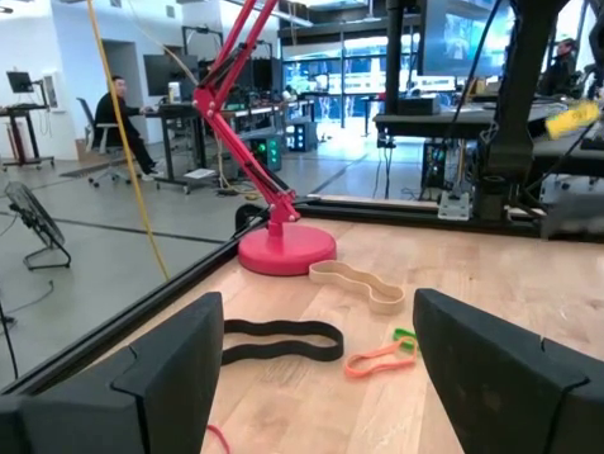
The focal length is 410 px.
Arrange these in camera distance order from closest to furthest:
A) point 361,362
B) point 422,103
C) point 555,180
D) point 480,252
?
point 361,362, point 480,252, point 555,180, point 422,103

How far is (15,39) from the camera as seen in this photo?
16.152 feet

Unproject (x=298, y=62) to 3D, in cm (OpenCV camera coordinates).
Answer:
(-5.0, -185.2, 465.2)

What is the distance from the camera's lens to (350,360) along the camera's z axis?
1.235 ft

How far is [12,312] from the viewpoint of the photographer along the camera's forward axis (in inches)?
77.54

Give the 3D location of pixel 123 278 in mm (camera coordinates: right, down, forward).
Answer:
(-1059, 304, 2365)

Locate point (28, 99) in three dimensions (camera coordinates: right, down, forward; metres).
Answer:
(-3.549, -1.652, 5.095)

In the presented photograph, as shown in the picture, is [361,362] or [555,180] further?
[555,180]

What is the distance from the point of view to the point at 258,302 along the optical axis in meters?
0.485

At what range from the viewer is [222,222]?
3.377 m

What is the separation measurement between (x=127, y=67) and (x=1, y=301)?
3.905 meters

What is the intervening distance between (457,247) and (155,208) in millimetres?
3507

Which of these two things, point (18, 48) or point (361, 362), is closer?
point (361, 362)

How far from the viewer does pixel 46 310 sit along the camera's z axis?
78.79 inches

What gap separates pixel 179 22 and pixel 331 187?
326.9 cm

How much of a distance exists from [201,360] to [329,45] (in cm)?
497.4

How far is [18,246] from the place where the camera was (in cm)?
283.0

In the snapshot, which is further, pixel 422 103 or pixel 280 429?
pixel 422 103

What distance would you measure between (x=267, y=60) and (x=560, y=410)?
4818mm

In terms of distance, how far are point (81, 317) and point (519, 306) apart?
2006 millimetres

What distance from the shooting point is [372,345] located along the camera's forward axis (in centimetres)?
40.4

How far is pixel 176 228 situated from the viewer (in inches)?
126.21

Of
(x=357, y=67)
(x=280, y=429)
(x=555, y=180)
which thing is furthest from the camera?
(x=357, y=67)
